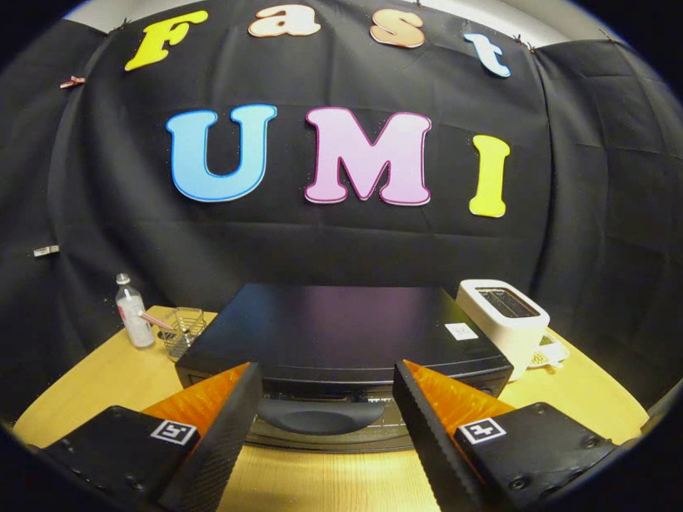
depth reading for the black toaster oven at <339, 331> (centimeters): 27.6
sensor-to-white slot toaster at <506, 320> distance (centimeters): 36.3
depth at the spot at <428, 105> (centimeters): 69.3
